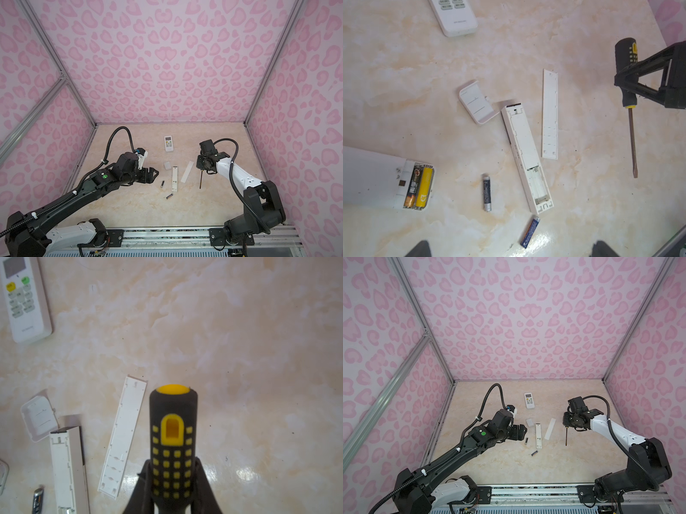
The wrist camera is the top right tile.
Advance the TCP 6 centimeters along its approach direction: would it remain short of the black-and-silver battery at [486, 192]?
yes
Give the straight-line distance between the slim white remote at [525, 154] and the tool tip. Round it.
The fingertips are 19 centimeters from the slim white remote at [525, 154].
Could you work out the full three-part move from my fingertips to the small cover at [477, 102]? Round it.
Travel 5 centimeters to the left, 1 centimeter up and 22 centimeters forward.
